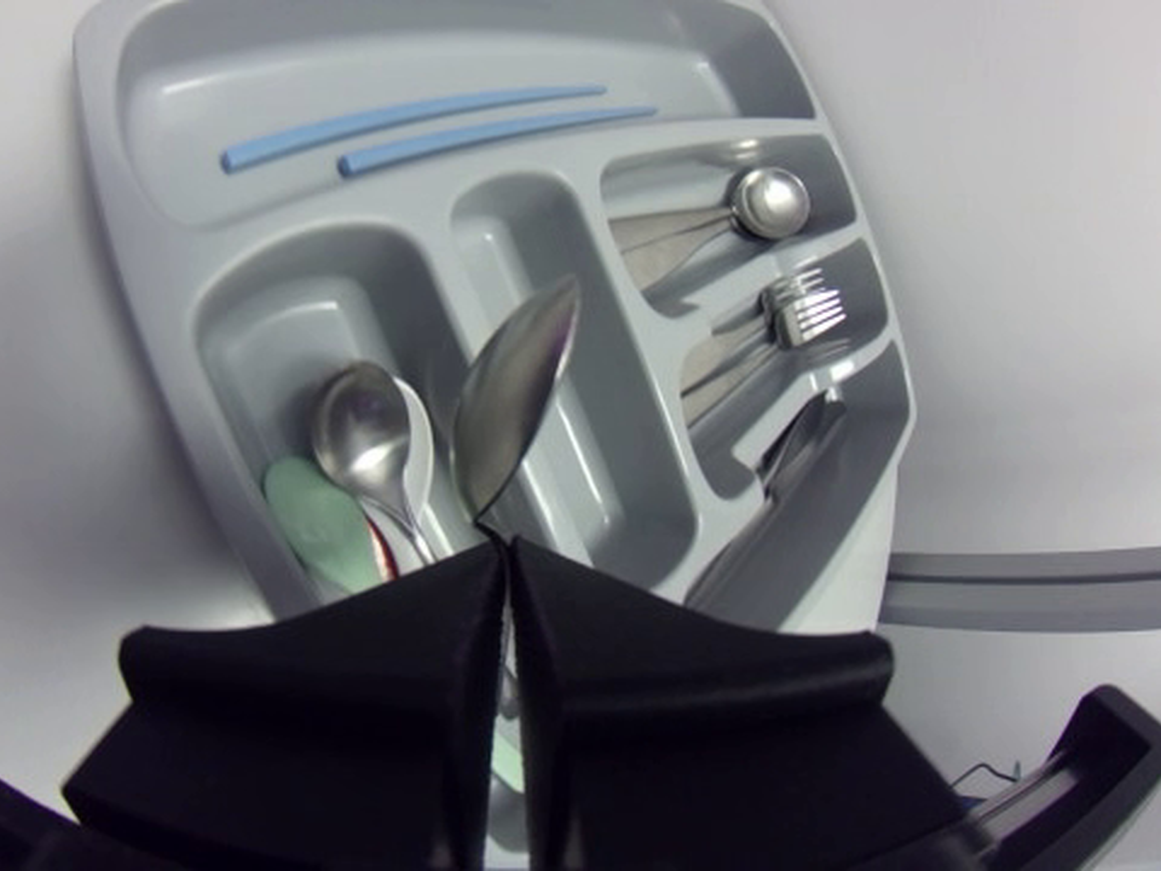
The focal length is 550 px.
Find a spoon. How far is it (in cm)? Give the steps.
Position in the image: (361, 427)
Edges: (324, 473), (408, 459)
Apparent size = √((408 - 324)² + (473 - 459)²) = 85 px
Actual size ≈ 2.1 cm
Distance = focal length × actual size / apparent size = 550 × 2.1 / 85 = 13.6 cm
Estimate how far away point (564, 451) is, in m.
0.18
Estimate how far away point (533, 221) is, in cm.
15.9
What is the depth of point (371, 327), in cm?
14.9
